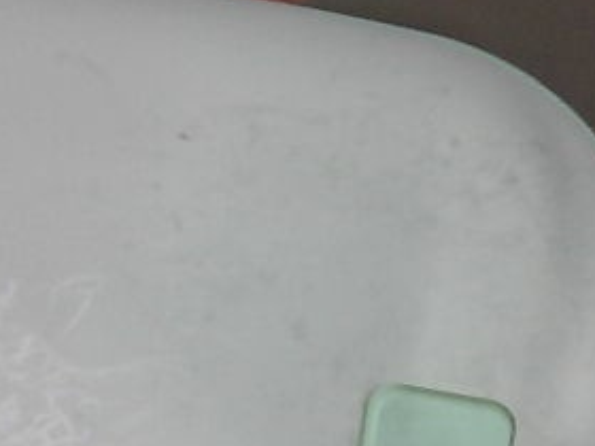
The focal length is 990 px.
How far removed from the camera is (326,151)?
0.546 ft

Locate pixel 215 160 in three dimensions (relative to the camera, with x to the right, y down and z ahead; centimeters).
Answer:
(-1.4, -1.1, 17.0)

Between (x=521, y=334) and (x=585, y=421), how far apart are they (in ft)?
0.062

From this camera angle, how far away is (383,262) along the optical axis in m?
0.165

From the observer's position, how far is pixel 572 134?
0.172 metres

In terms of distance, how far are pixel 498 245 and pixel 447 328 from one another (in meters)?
0.016

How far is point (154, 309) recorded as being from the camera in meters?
0.174

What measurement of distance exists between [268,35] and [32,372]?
7.2 cm

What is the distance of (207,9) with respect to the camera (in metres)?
0.181

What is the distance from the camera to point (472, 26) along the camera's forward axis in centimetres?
33.5

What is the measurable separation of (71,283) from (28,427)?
28 millimetres

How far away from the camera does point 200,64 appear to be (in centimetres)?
17.3

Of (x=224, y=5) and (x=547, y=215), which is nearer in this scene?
(x=547, y=215)

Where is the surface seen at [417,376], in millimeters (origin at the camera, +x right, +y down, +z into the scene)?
(20, 26, 165)

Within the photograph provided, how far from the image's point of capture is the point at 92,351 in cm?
17.7

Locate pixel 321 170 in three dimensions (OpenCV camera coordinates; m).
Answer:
(0.004, -0.009, 0.166)

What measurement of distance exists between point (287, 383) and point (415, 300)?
0.086 ft

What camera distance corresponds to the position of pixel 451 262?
0.163 m

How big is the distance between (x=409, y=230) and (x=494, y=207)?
0.015 m
